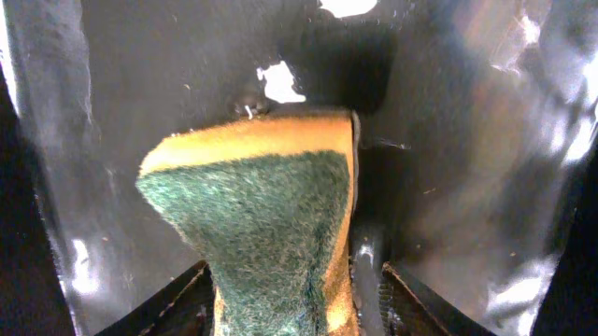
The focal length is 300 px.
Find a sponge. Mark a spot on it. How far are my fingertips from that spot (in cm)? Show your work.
Where the fingertips would meet: pixel (295, 278), depth ≈ 9.5 cm
Sponge: pixel (271, 232), depth ≈ 7.6 cm
Forward = object depth - fingertip depth = 7.6 - 9.5 = -1.9 cm
Right of the fingertips ≈ -0.6 cm
Down from the fingertips ≈ -1.8 cm
Straight-line distance = √(forward² + right² + down²) = √((-1.9)² + (-0.6)² + (-1.8)²) = 2.7 cm
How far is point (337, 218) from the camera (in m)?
0.074
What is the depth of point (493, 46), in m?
0.077
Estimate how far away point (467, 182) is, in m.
0.089
